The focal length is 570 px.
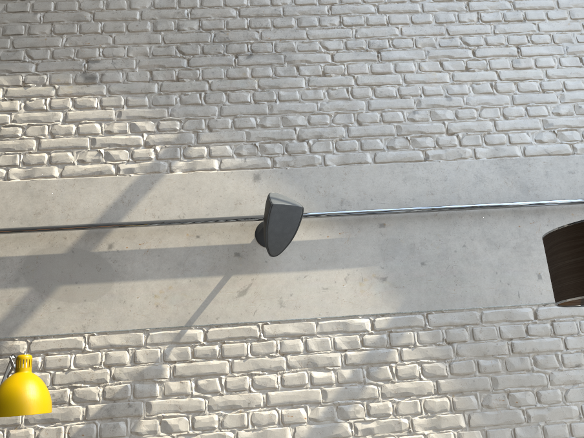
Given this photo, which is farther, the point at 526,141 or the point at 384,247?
the point at 526,141

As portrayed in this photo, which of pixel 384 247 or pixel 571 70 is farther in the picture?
pixel 571 70

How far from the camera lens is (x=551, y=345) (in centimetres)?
280

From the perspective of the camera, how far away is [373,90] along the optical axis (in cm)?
314

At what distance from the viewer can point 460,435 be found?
2681 mm

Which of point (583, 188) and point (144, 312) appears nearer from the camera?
point (144, 312)

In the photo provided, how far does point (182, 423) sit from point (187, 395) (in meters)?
0.12

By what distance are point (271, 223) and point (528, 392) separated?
4.81 ft

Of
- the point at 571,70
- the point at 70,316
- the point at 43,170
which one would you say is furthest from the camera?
the point at 571,70

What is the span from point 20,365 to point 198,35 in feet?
6.45

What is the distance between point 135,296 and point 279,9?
1.78m

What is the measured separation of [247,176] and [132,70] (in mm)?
887

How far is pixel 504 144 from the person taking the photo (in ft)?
10.1

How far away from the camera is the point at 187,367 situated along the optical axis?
8.89 feet

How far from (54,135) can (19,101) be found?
28 cm

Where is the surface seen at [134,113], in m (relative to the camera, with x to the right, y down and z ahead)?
(-0.84, -0.56, 3.04)

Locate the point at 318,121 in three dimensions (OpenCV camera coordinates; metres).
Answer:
(0.14, -0.52, 3.06)

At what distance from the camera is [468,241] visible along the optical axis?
292 centimetres

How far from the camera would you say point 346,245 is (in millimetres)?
2892

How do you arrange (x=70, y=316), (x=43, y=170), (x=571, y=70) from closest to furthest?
(x=70, y=316) < (x=43, y=170) < (x=571, y=70)

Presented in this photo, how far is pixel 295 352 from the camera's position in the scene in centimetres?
275

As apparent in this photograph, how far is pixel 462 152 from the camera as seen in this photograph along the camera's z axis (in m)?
3.05

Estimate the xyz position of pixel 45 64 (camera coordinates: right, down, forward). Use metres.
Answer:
(-1.34, -0.84, 3.09)
